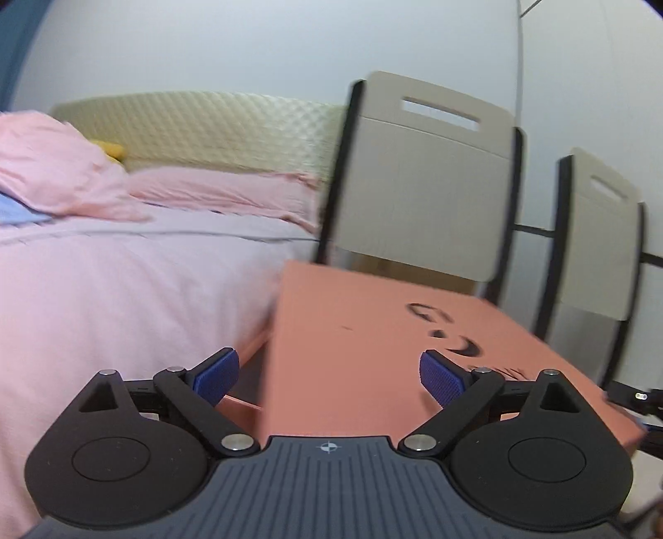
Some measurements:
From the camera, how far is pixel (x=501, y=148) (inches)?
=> Approximately 18.5 inches.
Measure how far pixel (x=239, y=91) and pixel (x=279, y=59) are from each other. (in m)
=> Approximately 0.241 meters.
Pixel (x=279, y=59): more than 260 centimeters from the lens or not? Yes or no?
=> No.
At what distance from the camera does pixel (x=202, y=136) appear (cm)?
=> Approximately 114.8 centimeters.
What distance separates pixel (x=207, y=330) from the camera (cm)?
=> Approximately 20.7 centimeters.
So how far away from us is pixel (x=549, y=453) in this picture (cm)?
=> Approximately 4.7 centimeters.
